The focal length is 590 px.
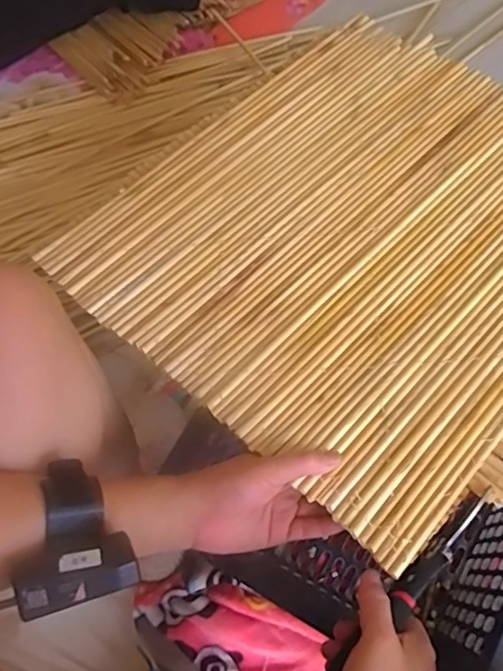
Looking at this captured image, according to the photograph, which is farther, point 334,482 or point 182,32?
point 182,32

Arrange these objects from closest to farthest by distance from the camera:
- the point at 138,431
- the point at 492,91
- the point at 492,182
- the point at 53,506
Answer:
the point at 53,506, the point at 492,182, the point at 492,91, the point at 138,431

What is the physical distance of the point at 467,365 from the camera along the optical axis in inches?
19.20

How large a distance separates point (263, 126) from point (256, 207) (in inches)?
4.30

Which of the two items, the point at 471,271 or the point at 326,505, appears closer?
the point at 326,505

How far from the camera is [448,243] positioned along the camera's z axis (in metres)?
0.556

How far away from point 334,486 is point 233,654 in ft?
1.384

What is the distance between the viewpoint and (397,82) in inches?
26.31

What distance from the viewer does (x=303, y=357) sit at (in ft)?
1.666

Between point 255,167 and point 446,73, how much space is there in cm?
25.4

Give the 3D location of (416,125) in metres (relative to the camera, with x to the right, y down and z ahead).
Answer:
(0.179, -0.224, 0.635)

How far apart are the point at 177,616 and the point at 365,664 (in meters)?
0.448

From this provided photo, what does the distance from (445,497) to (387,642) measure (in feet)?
0.383

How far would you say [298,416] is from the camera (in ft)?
1.571

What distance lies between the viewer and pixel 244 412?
0.485 m

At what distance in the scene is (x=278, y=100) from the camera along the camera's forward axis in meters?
0.665

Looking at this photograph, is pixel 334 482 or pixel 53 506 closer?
pixel 53 506

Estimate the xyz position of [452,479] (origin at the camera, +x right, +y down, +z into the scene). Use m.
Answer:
(0.156, 0.112, 0.440)

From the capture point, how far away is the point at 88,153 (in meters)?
1.016

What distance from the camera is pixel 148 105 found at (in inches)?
41.93

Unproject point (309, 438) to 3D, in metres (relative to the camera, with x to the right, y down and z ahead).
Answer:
(0.047, 0.082, 0.467)

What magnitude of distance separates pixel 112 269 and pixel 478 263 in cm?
34.1

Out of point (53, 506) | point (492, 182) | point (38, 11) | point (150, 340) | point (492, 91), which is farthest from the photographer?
point (38, 11)
